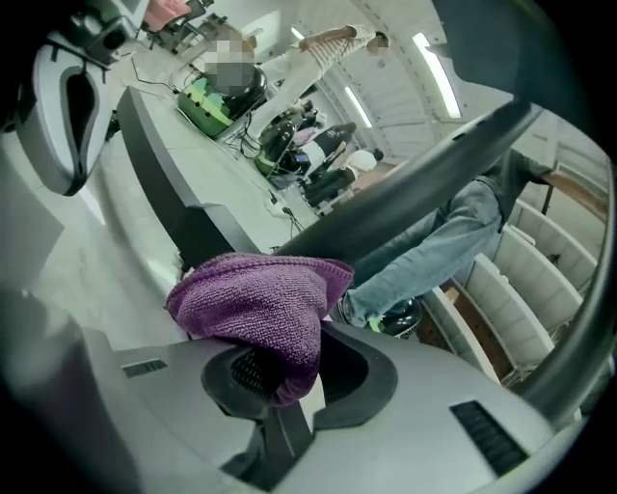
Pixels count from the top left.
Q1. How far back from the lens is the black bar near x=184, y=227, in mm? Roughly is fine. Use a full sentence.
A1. The black bar near x=184, y=227 has a depth from the camera of 124 millimetres.

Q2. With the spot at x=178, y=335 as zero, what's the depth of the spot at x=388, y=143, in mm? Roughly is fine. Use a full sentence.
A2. The depth of the spot at x=388, y=143 exceeds that of the spot at x=178, y=335 by 3386 millimetres.

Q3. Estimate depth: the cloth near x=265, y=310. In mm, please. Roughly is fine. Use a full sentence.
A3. From where the picture was taken, the cloth near x=265, y=310 is about 74 millimetres away.

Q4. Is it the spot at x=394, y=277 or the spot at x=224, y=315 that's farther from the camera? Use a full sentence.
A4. From the camera's viewpoint, the farther of the spot at x=394, y=277 and the spot at x=224, y=315 is the spot at x=394, y=277.

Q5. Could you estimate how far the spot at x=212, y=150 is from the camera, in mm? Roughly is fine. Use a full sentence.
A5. The camera sees the spot at x=212, y=150 at a depth of 509 millimetres.

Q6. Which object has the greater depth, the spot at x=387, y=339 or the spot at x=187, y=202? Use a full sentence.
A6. In this photo, of the spot at x=387, y=339 and the spot at x=187, y=202, the more distant one is the spot at x=187, y=202.

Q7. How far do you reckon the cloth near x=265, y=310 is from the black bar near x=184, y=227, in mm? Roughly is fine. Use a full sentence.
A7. The black bar near x=184, y=227 lies at a distance from the cloth near x=265, y=310 of about 125 millimetres.

